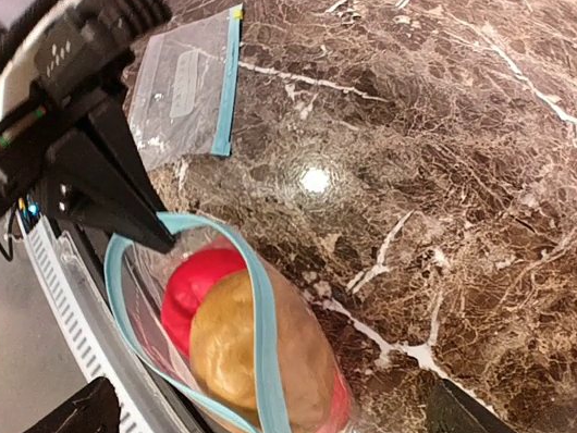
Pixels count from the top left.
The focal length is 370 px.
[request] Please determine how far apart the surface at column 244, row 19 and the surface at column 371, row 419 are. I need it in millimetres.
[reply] Looks like 403 mm.
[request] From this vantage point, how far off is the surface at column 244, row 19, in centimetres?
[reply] Looks like 37.6 cm.
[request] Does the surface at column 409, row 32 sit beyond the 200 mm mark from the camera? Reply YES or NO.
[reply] YES
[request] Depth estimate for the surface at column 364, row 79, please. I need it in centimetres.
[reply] 30.2 cm, roughly.
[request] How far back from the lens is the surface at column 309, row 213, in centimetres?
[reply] Its depth is about 28.1 cm.
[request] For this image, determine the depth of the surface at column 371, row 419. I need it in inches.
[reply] The depth is 8.7 in.
